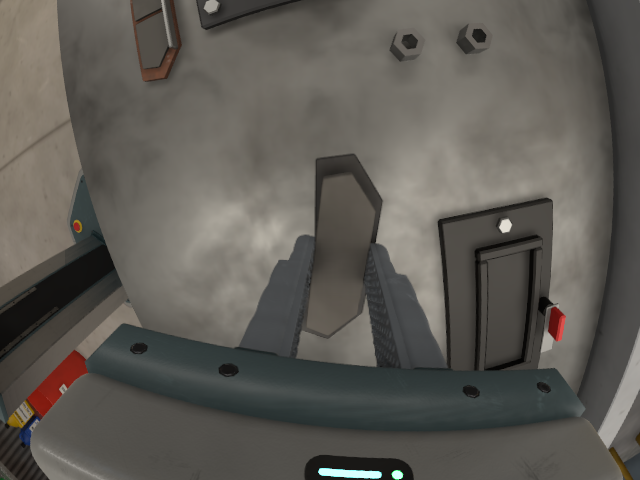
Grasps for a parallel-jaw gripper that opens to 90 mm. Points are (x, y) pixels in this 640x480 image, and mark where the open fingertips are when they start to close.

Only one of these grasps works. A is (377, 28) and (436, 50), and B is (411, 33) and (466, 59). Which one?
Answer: A

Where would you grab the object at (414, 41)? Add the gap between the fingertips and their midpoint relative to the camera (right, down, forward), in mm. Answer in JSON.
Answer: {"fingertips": [[381, 30], [427, 65]], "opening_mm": 47, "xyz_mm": [68, -155, 224]}

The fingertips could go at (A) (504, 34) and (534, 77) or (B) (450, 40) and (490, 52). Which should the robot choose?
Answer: B

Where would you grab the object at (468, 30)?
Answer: [[454, 18], [486, 63]]

